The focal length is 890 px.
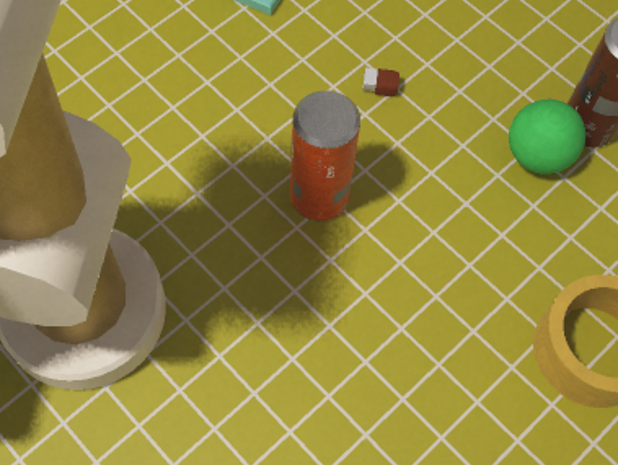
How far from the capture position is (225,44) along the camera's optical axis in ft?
2.89

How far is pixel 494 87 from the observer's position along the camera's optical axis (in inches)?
34.27

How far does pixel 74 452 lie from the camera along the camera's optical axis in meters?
0.70

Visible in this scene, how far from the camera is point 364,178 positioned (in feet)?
2.70

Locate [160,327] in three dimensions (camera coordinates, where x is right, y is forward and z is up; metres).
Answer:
(-0.124, 0.740, -0.079)

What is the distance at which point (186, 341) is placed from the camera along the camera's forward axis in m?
0.75

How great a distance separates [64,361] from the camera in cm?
70.0

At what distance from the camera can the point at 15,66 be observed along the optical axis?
0.38 m

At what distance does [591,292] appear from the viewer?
739 millimetres

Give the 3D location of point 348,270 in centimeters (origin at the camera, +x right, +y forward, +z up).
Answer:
(3.4, 78.1, -3.3)

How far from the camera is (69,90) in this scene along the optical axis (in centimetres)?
85.3

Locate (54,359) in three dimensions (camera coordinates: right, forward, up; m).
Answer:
(-0.202, 0.701, -0.101)
